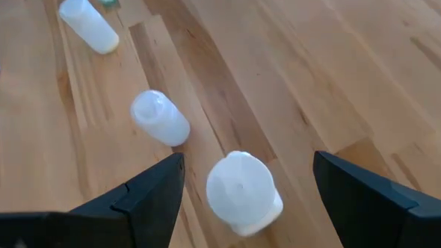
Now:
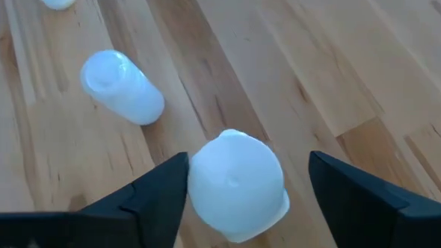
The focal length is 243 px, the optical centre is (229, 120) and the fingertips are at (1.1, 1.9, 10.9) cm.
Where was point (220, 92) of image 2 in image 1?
[235, 119]
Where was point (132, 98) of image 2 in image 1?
[167, 126]
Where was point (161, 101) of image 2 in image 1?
[187, 126]
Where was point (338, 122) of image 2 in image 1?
[334, 142]
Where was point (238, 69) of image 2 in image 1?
[250, 99]
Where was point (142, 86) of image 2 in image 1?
[174, 116]
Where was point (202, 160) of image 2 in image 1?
[216, 173]
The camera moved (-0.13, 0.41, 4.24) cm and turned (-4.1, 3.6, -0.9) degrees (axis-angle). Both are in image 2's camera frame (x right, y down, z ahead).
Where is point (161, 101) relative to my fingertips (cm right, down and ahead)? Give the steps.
Same point in image 1: (187, 126)
Lens distortion: small, but the shift is too small to rely on once the turn is undone
Depth ≈ 19.2 cm
Right of the camera = (x - centre x) · depth / focal length = (161 - 229) · 19.2 / 243 = -5.4 cm
Down from the camera = (y - centre y) · depth / focal length = (101 - 120) · 19.2 / 243 = -1.5 cm
Offset = (right, down, depth) - fingertips = (-5.4, -1.5, 19.2) - (1.1, 1.9, 10.9) = (-6.5, -3.4, 8.3) cm
Between the fingers? no
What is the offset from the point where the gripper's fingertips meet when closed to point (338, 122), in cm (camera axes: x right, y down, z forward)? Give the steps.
Same point in image 1: (334, 142)
Lens distortion: small
Corrected for the turn = (334, 142) rotated by (4.1, -3.6, 0.9) degrees = (316, 126)
Shift in x = 316 - 338 = -22 px
Pixels from centre = 316 - 229 = 87 px
Depth = (focal length · move right - pixels from centre · move ahead) / shift = (243 · (-0.13) - 87 · 4.24) / (-22) = (-31.59 - 368.88) / (-22) = -400.47 / (-22) = 18.2 cm
Right of the camera = (x - centre x) · depth / focal length = (338 - 229) · 18.2 / 243 = 8.2 cm
Down from the camera = (y - centre y) · depth / focal length = (122 - 120) · 18.2 / 243 = 0.1 cm
Offset = (right, down, depth) - fingertips = (8.2, 0.1, 18.2) - (1.1, 1.9, 10.9) = (7.1, -1.8, 7.3) cm
Between the fingers? no
